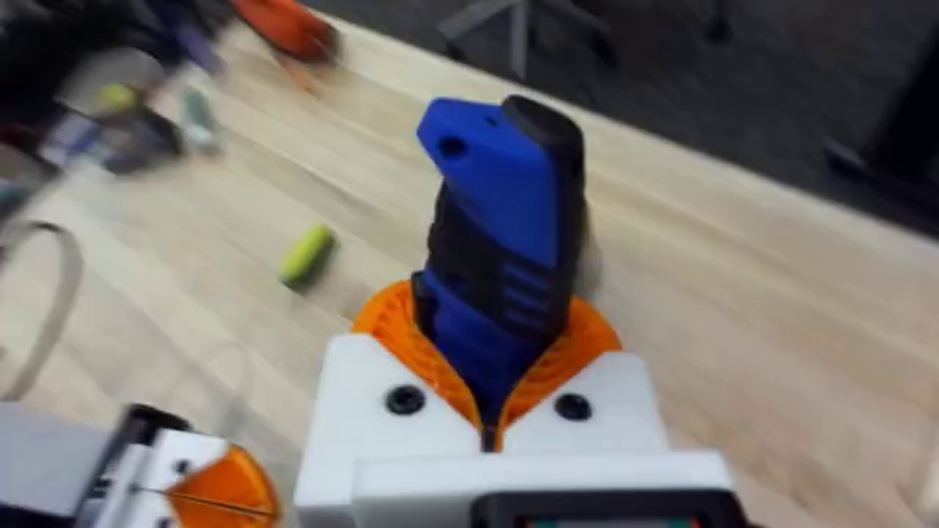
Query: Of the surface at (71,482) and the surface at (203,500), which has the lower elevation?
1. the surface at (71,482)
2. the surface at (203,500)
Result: 2
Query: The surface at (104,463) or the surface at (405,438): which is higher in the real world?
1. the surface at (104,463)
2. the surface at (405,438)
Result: 2
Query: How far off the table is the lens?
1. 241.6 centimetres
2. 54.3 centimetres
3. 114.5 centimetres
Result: 2
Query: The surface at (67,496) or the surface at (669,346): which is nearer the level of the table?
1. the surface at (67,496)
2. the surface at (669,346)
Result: 2
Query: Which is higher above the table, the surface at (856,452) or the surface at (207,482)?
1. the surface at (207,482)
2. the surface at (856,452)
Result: 1
